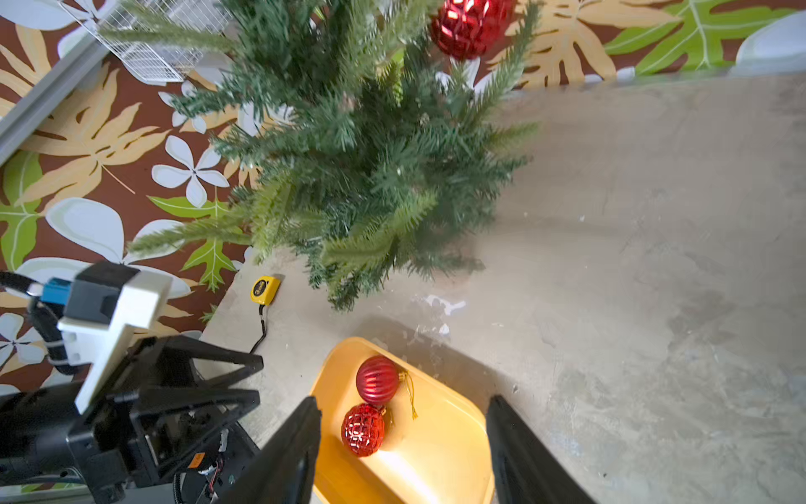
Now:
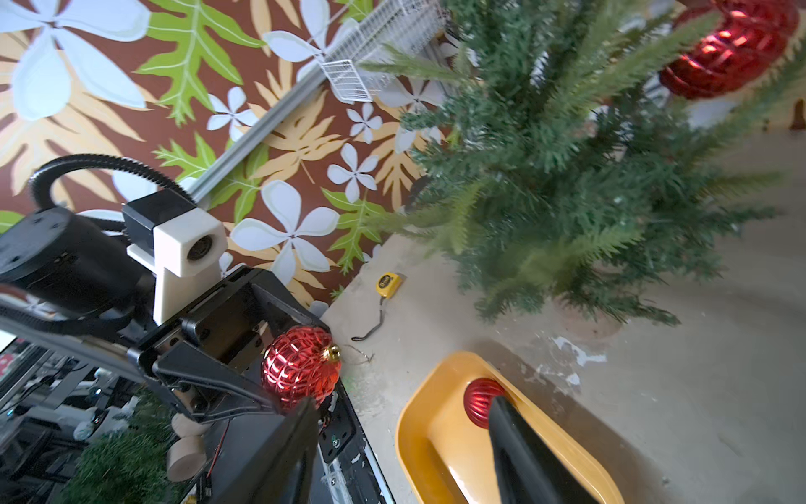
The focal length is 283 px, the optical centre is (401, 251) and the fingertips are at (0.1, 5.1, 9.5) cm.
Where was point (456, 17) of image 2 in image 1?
out of view
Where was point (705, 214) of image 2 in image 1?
[489, 168]
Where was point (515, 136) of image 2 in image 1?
[315, 113]
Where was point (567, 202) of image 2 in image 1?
[382, 175]
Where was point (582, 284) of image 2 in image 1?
[421, 248]
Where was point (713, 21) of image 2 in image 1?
out of view
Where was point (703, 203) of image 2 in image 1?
[487, 158]
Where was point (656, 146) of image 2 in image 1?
[441, 111]
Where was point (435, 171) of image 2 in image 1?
[246, 161]
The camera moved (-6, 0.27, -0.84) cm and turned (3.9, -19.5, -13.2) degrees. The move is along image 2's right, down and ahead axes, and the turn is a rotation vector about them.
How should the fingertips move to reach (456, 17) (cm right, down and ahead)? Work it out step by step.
In image 1: out of view, so can't triangulate
Depth by eye: about 19.6 cm
Right of the camera: about 3.8 cm
Down from the camera: about -15.1 cm
Offset = (right, down, depth) - fingertips = (3.8, -15.1, 19.6) - (0.1, 5.1, 9.5) = (3.7, -20.2, 10.1) cm
Between the fingers? no
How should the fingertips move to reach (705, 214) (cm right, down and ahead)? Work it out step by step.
In image 1: (489, 168)
Lens distortion: small
Without the rotation = (489, 168) rotated by (-3.9, 19.5, 13.2) degrees = (628, 213)
Shift in x = 628 - 705 = -77 px
Pixels from centre = 628 - 401 = 227 px
Depth = (focal length * move right - pixels from centre * move ahead) / shift = (283 * (-6) - 227 * (-0.84)) / (-77) = (-1698 - (-190.68)) / (-77) = -1507.32 / (-77) = 19.6 cm
Right of the camera: about 21.1 cm
Down from the camera: about -2.4 cm
Offset = (right, down, depth) - fingertips = (21.1, -2.4, 19.6) - (0.1, 5.1, 9.5) = (21.0, -7.5, 10.1) cm
Between the fingers? no
